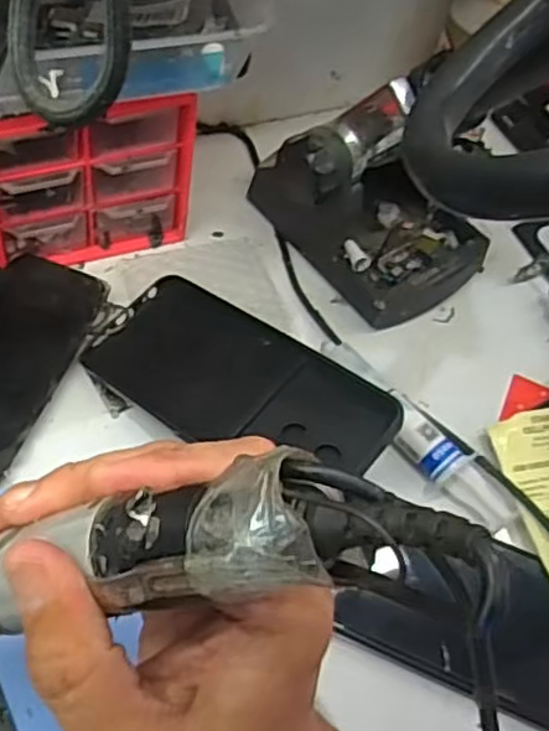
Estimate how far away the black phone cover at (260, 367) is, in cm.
40.8
